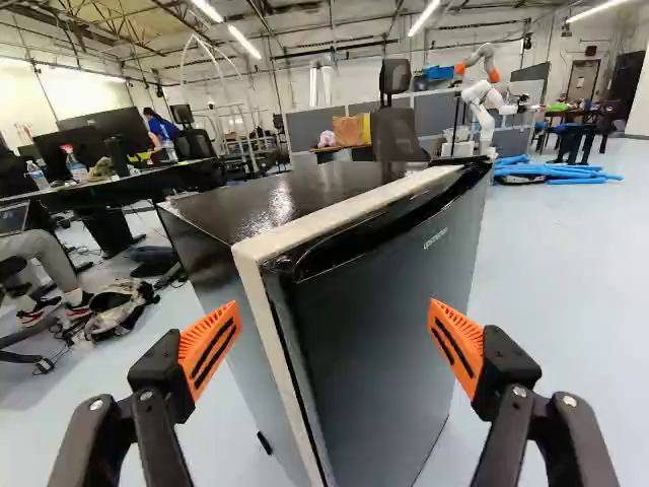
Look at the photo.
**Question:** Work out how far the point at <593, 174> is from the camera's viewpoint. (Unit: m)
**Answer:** Roughly 2.84m

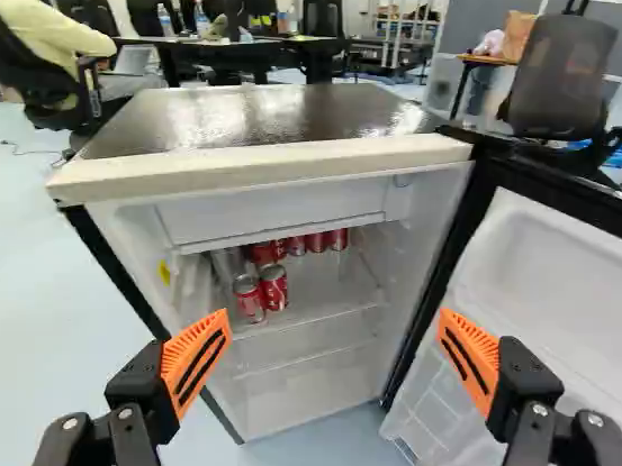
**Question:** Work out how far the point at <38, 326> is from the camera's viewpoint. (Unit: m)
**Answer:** Roughly 1.07m

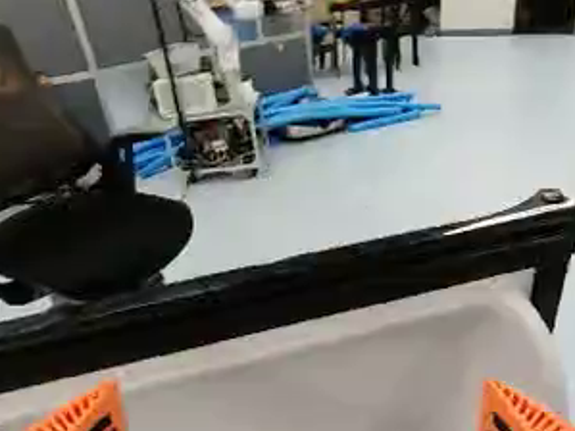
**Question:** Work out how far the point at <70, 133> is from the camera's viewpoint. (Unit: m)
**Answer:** Roughly 1.46m

